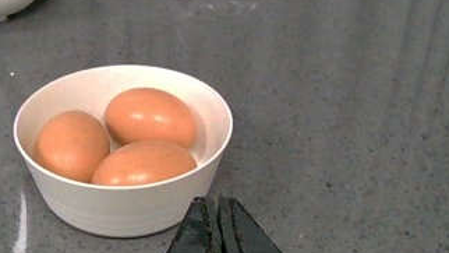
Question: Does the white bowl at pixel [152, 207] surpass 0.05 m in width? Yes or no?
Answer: Yes.

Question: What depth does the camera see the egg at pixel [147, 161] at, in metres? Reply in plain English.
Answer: The egg at pixel [147, 161] appears at a camera distance of 0.280 m.

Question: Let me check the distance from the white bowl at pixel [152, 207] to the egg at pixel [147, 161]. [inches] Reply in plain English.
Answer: distance from the white bowl at pixel [152, 207] to the egg at pixel [147, 161] is roughly 0.9 in

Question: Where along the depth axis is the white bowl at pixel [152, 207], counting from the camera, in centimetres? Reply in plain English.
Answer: Looking through the camera, the white bowl at pixel [152, 207] is about 27.2 cm away.

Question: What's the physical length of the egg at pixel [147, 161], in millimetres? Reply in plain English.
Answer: Measured end to end, the egg at pixel [147, 161] is approximately 50 mm.

